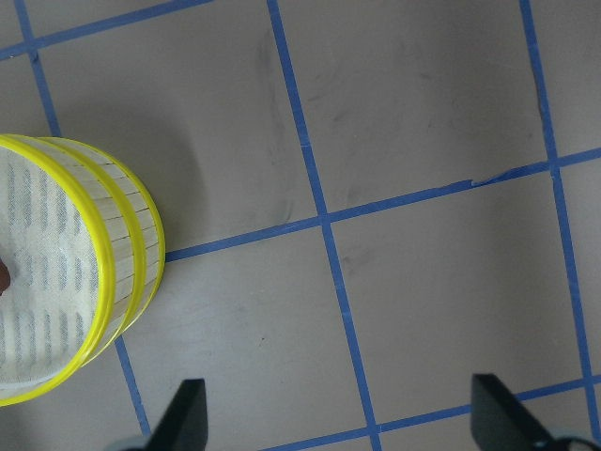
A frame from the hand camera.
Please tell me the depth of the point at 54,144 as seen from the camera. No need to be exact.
About 37cm.
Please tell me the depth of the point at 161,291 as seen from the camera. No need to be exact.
About 46cm.
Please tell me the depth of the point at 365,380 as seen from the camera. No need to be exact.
About 47cm.
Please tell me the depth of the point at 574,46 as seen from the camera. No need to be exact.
About 42cm.
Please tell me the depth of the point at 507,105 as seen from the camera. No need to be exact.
About 43cm.
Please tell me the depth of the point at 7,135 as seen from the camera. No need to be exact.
About 33cm.
